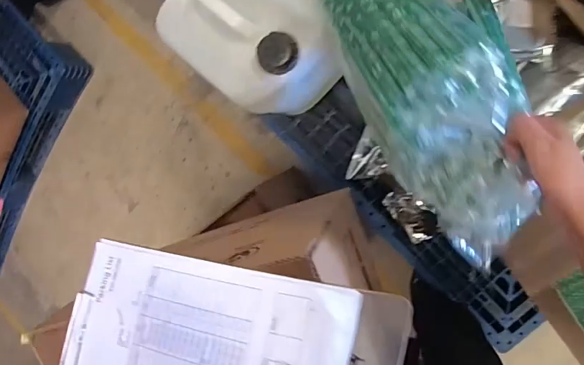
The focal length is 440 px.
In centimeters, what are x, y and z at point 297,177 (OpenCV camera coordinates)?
(1.5, -1.2, 119.1)

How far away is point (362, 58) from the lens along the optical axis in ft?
1.194

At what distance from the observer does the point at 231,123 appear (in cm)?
125.8

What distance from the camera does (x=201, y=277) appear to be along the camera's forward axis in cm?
41.5

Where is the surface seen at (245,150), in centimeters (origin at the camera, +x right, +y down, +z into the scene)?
(-13.2, -9.1, 124.6)

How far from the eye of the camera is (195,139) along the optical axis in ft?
4.274

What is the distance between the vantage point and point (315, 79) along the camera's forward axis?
2.471 feet

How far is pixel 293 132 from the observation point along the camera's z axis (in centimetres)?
112.0

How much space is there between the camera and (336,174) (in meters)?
1.068

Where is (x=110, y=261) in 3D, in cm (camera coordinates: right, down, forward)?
(-20.2, 8.0, 45.3)

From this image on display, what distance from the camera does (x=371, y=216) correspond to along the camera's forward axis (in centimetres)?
105.7

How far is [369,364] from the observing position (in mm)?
535

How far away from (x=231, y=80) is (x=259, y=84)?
4.6 centimetres
